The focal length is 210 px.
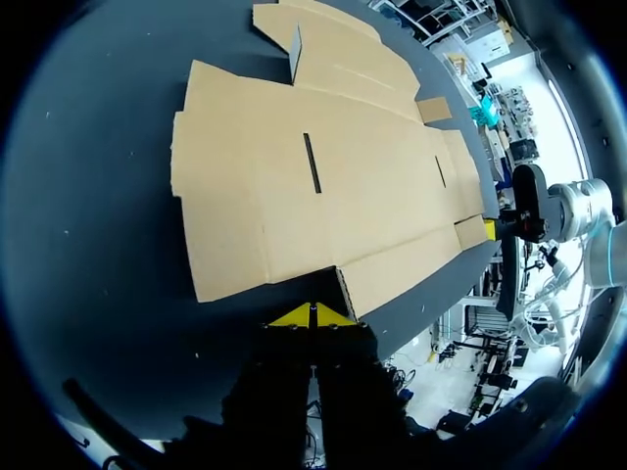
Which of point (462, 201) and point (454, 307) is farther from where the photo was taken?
point (454, 307)

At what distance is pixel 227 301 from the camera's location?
0.10 m

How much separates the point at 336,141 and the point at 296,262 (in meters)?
0.09

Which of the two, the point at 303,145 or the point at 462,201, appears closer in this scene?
the point at 303,145

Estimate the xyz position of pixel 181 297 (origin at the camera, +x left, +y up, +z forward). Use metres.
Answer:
(0.067, -0.034, 0.084)

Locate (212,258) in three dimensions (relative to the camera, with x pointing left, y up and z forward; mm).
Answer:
(45, -12, 82)

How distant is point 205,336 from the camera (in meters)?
0.09

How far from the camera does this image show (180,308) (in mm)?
83

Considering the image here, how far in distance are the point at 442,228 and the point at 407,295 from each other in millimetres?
95

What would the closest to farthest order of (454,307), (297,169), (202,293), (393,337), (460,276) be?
(202,293) < (297,169) < (393,337) < (460,276) < (454,307)

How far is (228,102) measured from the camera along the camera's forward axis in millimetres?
99

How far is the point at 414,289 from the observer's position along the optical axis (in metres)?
0.17

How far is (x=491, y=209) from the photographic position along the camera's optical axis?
14.71 inches

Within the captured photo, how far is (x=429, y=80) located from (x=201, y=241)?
47.2 cm

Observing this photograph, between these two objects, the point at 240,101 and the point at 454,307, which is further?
the point at 454,307

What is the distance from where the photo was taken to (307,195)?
124 millimetres

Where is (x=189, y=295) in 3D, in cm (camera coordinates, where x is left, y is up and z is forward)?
(6.3, -3.3, 8.7)

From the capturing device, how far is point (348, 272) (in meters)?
0.13

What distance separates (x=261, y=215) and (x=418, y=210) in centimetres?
14.9

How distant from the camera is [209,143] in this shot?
8.6cm

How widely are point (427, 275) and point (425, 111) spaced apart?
0.22 metres

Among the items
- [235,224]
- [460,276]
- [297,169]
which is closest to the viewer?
[235,224]

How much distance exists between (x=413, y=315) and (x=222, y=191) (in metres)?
0.18
